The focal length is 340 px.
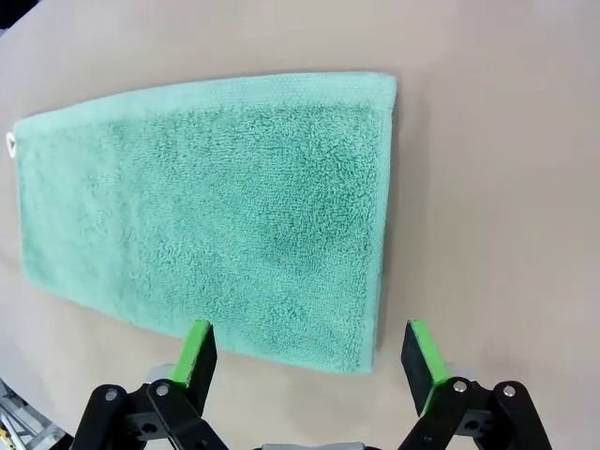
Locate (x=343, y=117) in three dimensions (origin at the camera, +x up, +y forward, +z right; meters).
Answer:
(0.058, 0.168, 0.022)

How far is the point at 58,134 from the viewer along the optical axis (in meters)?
0.236

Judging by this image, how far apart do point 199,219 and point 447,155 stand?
15.1 centimetres

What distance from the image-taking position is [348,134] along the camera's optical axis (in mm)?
172

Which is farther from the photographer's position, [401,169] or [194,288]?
[194,288]

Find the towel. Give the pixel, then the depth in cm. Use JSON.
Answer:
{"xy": [205, 205], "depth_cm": 20.6}

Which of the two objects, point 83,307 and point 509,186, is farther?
point 83,307

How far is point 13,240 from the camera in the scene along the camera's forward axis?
304mm

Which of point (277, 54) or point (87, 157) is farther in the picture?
point (87, 157)

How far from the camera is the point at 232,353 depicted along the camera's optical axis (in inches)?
9.11

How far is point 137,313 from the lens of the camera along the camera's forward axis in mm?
250

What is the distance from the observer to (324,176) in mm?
179

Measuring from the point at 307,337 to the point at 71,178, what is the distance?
0.752 ft

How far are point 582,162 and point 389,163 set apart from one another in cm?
11.1

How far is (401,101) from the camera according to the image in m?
0.159

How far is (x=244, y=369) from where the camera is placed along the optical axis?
23.2cm

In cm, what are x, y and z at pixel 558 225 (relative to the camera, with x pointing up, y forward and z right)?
(0.3, 14.7, 13.9)

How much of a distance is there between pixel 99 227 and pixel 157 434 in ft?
0.676
